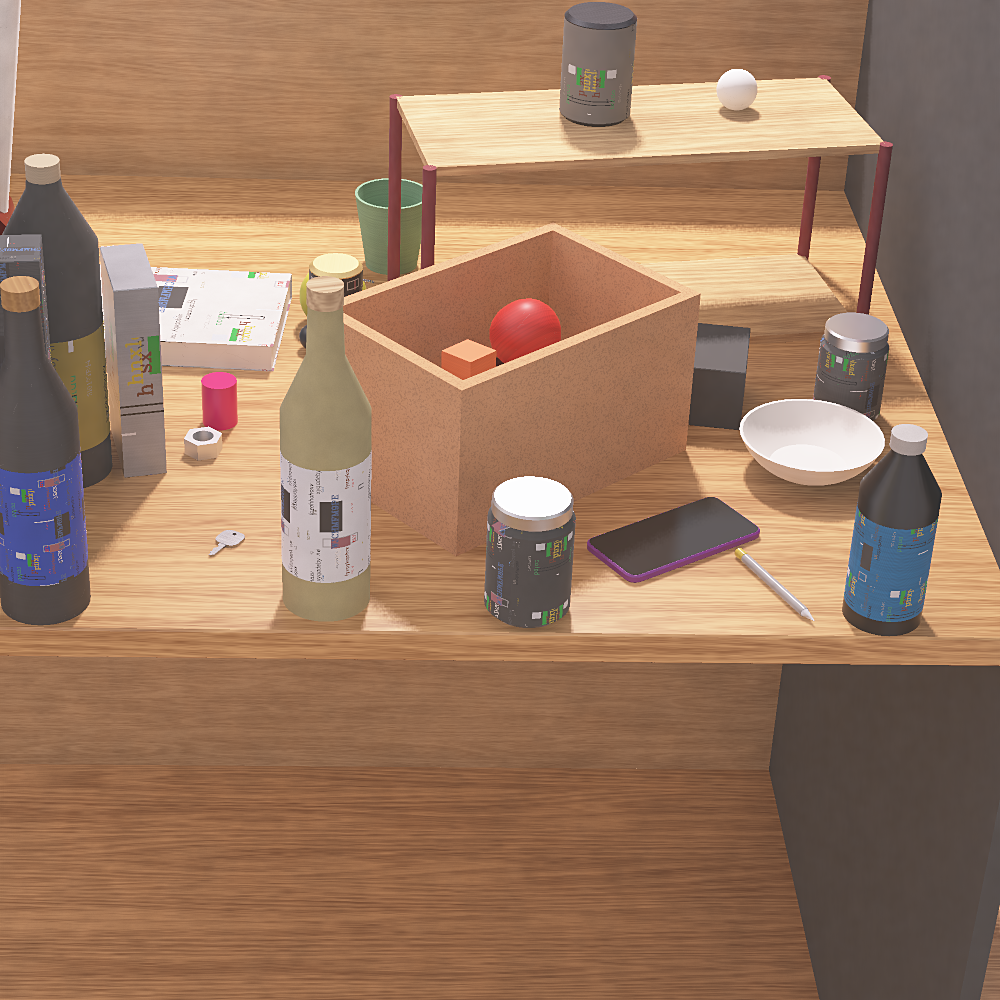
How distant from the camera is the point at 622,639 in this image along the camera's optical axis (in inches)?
74.51

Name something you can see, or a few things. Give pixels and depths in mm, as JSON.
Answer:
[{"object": "cup", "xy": [378, 223], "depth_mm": 2424}, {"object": "bottle", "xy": [325, 471], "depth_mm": 1811}]

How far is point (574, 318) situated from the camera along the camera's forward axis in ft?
7.214

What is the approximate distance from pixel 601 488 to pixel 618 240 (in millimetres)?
557

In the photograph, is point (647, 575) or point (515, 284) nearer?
point (647, 575)

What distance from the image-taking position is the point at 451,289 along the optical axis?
211.3 cm

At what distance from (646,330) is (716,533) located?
198mm

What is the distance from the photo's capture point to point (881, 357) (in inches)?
85.57

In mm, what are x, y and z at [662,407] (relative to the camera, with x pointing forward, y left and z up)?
(2105, -155, 88)

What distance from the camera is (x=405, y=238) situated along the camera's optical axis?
2.438 meters

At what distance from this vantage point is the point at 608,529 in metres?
2.032

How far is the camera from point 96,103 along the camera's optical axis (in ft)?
8.587

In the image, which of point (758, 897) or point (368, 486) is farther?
point (758, 897)

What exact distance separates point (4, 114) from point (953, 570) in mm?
958

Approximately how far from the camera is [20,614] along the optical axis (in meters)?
1.867

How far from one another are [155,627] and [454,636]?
0.253 meters

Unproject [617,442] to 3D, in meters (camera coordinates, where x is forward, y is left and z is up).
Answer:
(2.079, -0.110, 0.054)

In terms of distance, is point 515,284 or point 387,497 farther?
point 515,284
